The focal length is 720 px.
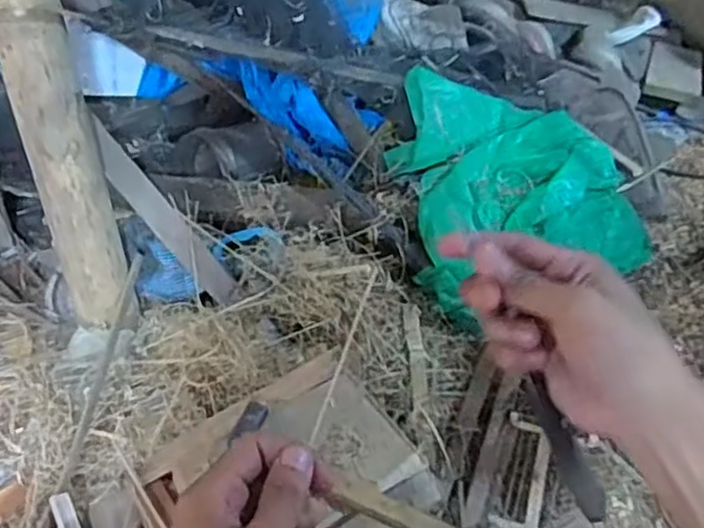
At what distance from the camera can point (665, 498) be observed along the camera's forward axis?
36.6 centimetres

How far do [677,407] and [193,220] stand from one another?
0.72m

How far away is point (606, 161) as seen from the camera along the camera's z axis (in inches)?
42.47

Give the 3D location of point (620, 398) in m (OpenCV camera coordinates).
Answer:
(0.127, 0.065, 0.367)

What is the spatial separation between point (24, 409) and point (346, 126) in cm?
60.9

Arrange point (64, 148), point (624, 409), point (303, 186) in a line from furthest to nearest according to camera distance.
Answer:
point (303, 186), point (64, 148), point (624, 409)

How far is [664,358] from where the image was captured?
1.188 feet

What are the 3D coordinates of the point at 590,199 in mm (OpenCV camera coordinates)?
(318, -88, 1033)

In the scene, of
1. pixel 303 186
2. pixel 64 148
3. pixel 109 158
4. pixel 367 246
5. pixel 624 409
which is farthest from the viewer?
pixel 303 186

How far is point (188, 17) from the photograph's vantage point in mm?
924

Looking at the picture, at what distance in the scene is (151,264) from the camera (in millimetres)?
981

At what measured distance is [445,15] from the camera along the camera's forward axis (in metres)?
1.33

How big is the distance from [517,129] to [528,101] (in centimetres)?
9.4

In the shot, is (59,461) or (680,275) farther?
(680,275)

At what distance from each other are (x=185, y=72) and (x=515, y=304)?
2.903 feet

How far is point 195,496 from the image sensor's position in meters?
0.31

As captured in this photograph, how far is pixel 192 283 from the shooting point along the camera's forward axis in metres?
0.98

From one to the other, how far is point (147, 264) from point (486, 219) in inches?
18.19

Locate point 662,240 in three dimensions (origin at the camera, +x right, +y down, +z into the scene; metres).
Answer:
(0.455, -0.035, 1.145)

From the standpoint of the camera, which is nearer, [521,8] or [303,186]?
[303,186]

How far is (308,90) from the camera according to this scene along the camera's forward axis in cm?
106.7

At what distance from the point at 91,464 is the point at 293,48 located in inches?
23.54

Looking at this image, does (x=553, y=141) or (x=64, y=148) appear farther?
(x=553, y=141)
